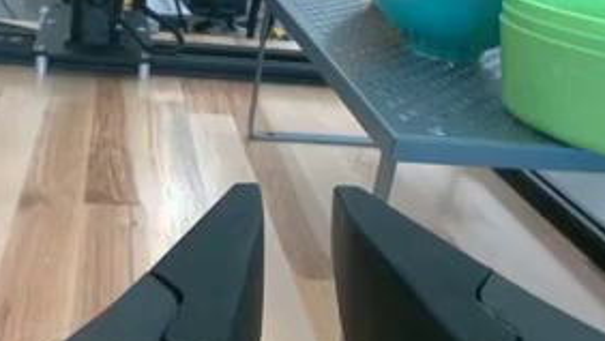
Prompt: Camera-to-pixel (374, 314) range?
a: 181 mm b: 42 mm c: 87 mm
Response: c

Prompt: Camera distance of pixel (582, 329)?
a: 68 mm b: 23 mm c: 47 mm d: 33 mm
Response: a

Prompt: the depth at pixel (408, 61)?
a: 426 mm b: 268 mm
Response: a

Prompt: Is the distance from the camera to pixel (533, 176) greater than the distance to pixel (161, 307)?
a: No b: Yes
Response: b

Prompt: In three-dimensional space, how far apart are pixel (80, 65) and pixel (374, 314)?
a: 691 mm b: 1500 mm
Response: a

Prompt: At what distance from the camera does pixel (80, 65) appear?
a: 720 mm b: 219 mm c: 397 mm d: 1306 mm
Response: a

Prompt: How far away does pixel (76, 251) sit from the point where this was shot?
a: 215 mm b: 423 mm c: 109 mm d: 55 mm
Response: b

